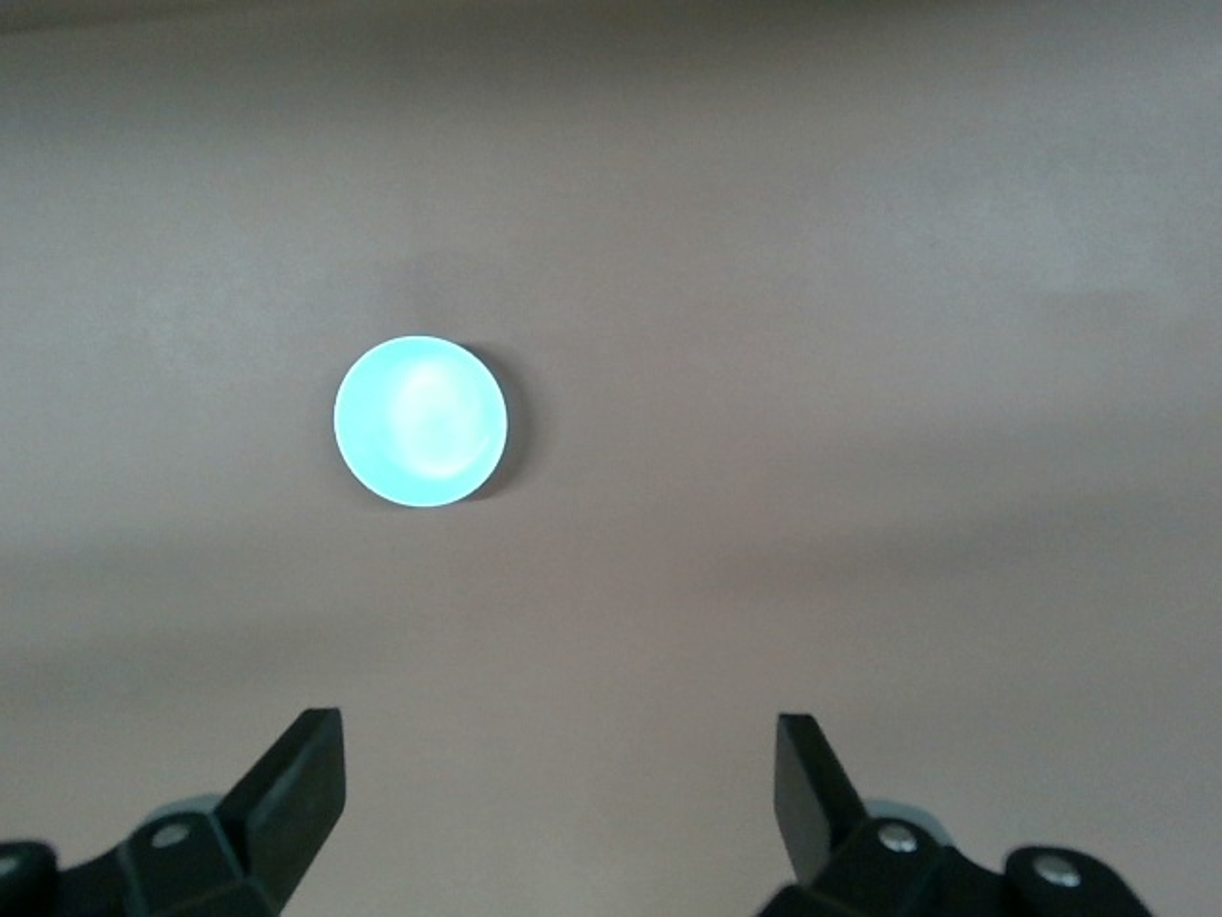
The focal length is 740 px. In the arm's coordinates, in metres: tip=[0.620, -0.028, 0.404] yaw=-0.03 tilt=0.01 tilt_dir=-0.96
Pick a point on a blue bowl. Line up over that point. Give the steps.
Blue bowl: pixel (422, 419)
Spot straight below the gripper: (594, 475)
Offset right in the image ≈ -0.127 m
Offset up in the image ≈ 0.044 m
Image right, in the arm's axes = (cos(yaw), sin(yaw)) = (cos(-0.03), sin(-0.03)) = (1.000, -0.030)
Image up, in the arm's axes = (-sin(yaw), cos(yaw)) = (0.030, 1.000)
Move = offset right · image right + offset up · image up = -0.127 · (1.000, -0.030) + 0.044 · (0.030, 1.000) = (-0.126, 0.048) m
Goal = tip + move = (0.620, -0.028) + (-0.126, 0.048) = (0.494, 0.020) m
Length of the move = √((-0.126)² + 0.048²) = 0.135 m
Lined up before the move (within 0.02 m)? 0.135 ≥ 0.02, so no
